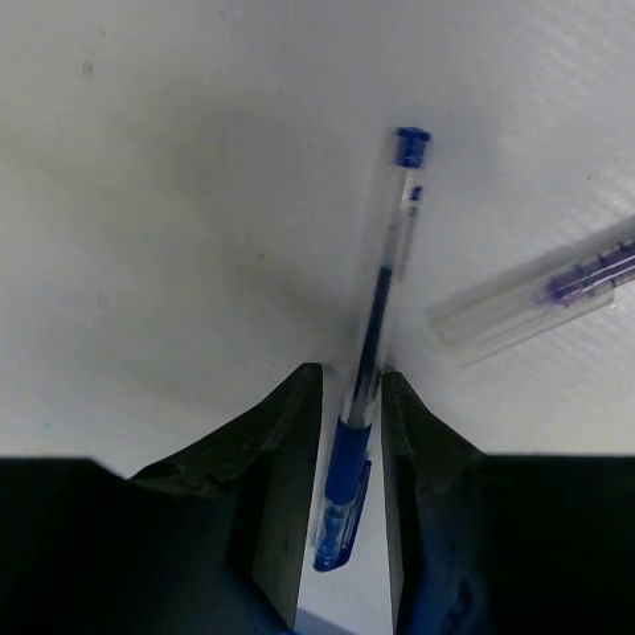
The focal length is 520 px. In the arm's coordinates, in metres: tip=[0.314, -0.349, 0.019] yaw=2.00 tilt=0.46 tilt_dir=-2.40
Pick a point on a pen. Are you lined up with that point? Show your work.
Pen: at (348, 475)
Going straight down, the gripper lands at: (349, 379)
Error right in the image ≈ 0.000 m
Error up in the image ≈ -0.031 m
Image right, in the arm's axes = (cos(yaw), sin(yaw)) = (cos(2.00), sin(2.00)) = (-0.416, 0.909)
Image up, in the arm's axes = (-sin(yaw), cos(yaw)) = (-0.909, -0.416)
Move = error right × image right + error up × image up = 0.000 × (-0.416, 0.909) + (-0.031) × (-0.909, -0.416) = (0.028, 0.013) m
New position = tip + move = (0.314, -0.349) + (0.028, 0.013) = (0.342, -0.336) m
Distance to move = √(0.028² + 0.013²) = 0.031 m
Lined up (within 0.02 m)? 0.031 ≥ 0.02, so no
